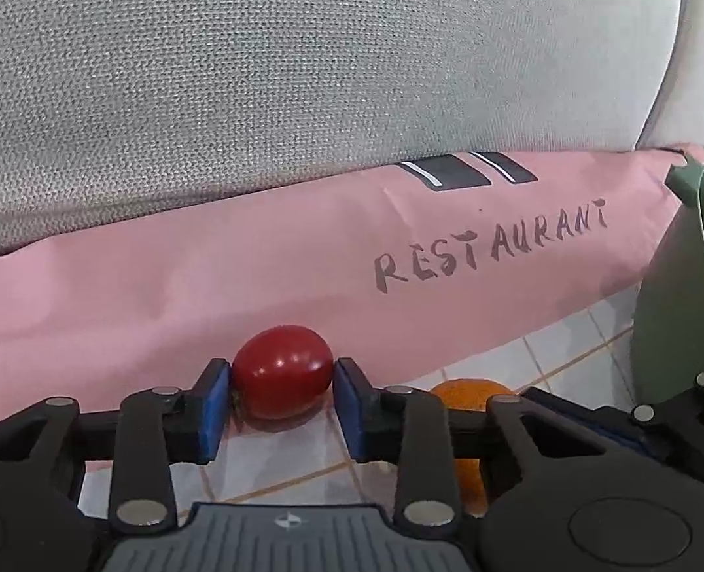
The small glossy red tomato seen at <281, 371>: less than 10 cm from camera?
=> nope
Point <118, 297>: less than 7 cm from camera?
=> nope
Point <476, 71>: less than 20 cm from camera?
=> nope
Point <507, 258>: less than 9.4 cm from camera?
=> nope
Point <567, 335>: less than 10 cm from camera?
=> nope
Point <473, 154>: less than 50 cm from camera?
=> yep
